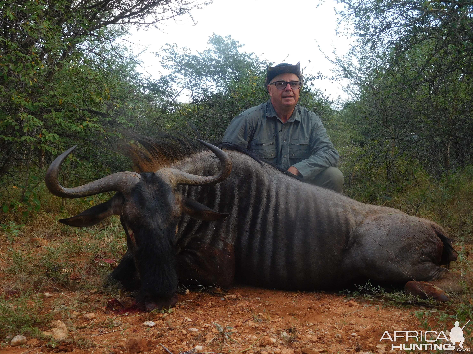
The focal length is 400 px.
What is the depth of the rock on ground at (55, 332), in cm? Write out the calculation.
Opposite edges: (51, 322), (68, 335)
Actual size ≈ 12.9 cm
Size in pixels = √((68 − 51)² + (335 − 322)²) = 21 px
Depth = focal length × actual size ÷ size in pixels = 400 × 12.9 ÷ 21 = 245.7 cm
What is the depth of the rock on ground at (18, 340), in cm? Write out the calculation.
Opposite edges: (10, 341), (26, 338)
Actual size ≈ 9.2 cm
Size in pixels = √((26 − 10)² + (341 − 338)²) = 16 px
Depth = focal length × actual size ÷ size in pixels = 400 × 9.2 ÷ 16 = 230.0 cm
